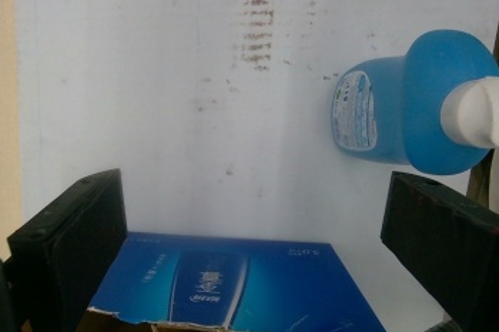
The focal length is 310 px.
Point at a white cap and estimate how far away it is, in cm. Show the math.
Pixel: (484, 103)
Endpoints: (482, 79), (482, 147)
Apparent span = 147 - 79 = 68 px
Real span: about 3.2 cm
Depth = focal length * real span / apparent span = 310 * 3.2 / 68 = 14.6 cm
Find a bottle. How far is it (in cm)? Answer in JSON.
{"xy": [429, 110], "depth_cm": 16.2}
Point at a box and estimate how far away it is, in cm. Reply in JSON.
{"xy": [210, 285], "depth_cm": 24.9}
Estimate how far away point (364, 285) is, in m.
0.35
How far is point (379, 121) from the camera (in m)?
0.21
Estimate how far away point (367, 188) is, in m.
0.34
